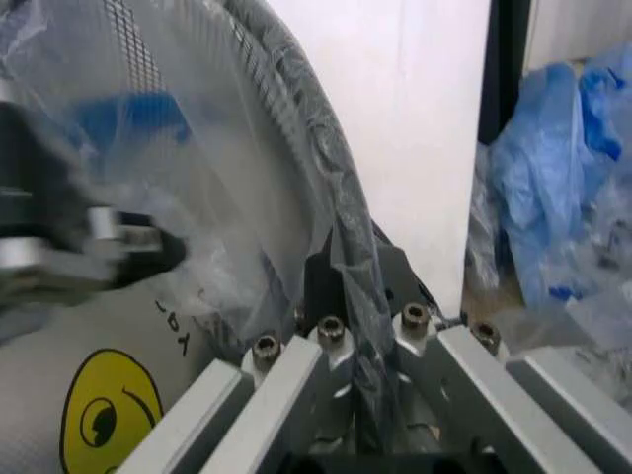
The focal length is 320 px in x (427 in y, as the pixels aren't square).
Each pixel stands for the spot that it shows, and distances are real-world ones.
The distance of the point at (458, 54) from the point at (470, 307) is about 0.348m.
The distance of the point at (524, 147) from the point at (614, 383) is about 0.372m.
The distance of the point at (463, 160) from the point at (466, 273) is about 0.261m.
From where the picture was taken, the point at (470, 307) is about 0.588m away.
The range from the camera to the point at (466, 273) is 0.643m.
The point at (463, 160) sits 0.444m from the camera.
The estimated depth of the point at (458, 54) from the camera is 0.397m.
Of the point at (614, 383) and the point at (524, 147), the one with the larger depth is the point at (524, 147).
